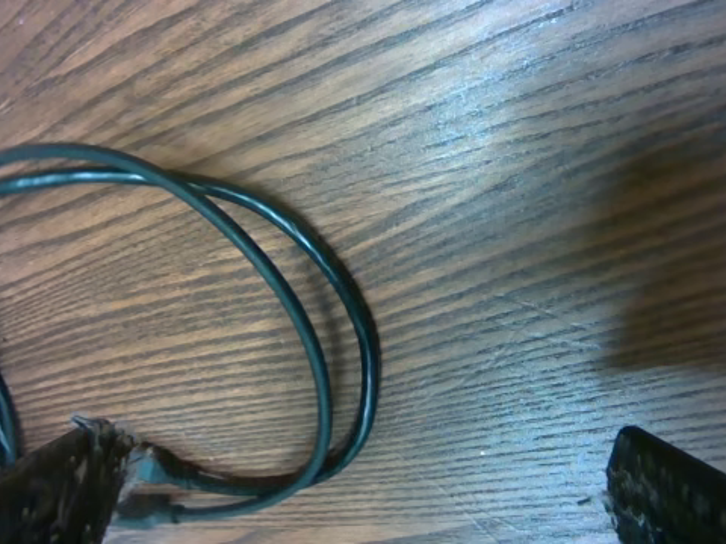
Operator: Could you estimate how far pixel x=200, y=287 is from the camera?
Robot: 149mm
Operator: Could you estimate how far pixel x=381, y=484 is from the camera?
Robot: 146mm
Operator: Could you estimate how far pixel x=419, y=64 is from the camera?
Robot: 106mm
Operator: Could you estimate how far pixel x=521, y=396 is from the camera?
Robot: 121mm
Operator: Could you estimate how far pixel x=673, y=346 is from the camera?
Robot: 104mm
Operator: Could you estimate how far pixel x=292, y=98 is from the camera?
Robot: 120mm
